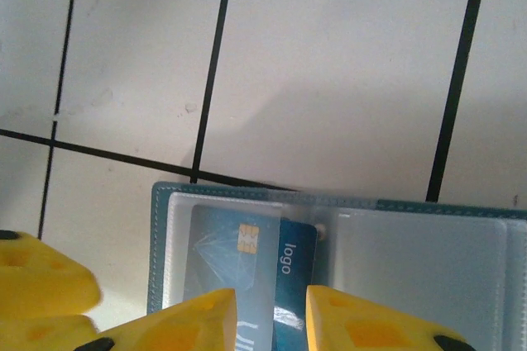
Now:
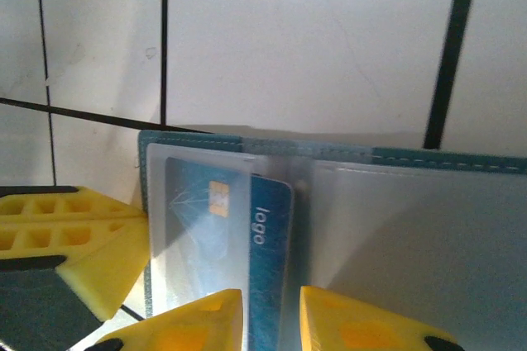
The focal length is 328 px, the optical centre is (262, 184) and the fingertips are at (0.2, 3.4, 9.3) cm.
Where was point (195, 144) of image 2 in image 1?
[223, 194]
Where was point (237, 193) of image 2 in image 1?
[266, 233]
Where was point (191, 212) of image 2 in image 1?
[217, 251]
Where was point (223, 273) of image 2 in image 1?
[249, 301]
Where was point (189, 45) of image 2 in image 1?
[232, 106]
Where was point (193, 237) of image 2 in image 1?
[217, 273]
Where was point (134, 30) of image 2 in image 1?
[175, 85]
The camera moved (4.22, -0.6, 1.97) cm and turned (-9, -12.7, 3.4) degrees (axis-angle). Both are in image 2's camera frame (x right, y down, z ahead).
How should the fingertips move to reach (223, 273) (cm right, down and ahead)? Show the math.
Same point in image 1: (249, 301)
Lens distortion: small
With the camera's turn undone = (249, 301) rotated by (9, 12.7, -3.4) degrees = (327, 245)
Disparity in x = 327 - 223 = 104 px
Pixels from centre = 327 - 262 = 65 px
Depth = (focal length · move right - pixels from centre · move ahead) / disparity = (328 · 4.22 - 65 · 1.97) / 104 = (1384.16 - 128.05) / 104 = 1256.11 / 104 = 12.1 cm
Right of the camera = (x - centre x) · depth / focal length = (223 - 262) · 12.1 / 328 = -1.4 cm
Down from the camera = (y - centre y) · depth / focal length = (273 - 184) · 12.1 / 328 = 3.3 cm
Offset = (right, down, depth) - fingertips = (-1.4, 3.3, 12.1) - (0.2, 3.4, 9.3) = (-1.6, -0.1, 2.8) cm
Between the fingers? no
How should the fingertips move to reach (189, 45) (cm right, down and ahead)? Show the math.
Same point in image 1: (232, 106)
Lens distortion: small
With the camera's turn undone = (232, 106) rotated by (9, 12.7, -3.4) degrees = (299, 48)
Disparity in x = 299 - 189 = 110 px
Pixels from centre = 299 - 262 = 37 px
Depth = (focal length · move right - pixels from centre · move ahead) / disparity = (328 · 4.22 - 37 · 1.97) / 110 = (1384.16 - 72.89) / 110 = 1311.27 / 110 = 11.9 cm
Right of the camera = (x - centre x) · depth / focal length = (189 - 262) · 11.9 / 328 = -2.6 cm
Down from the camera = (y - centre y) · depth / focal length = (45 - 184) · 11.9 / 328 = -5.0 cm
Offset = (right, down, depth) - fingertips = (-2.6, -5.0, 11.9) - (0.2, 3.4, 9.3) = (-2.8, -8.4, 2.6) cm
Between the fingers? no
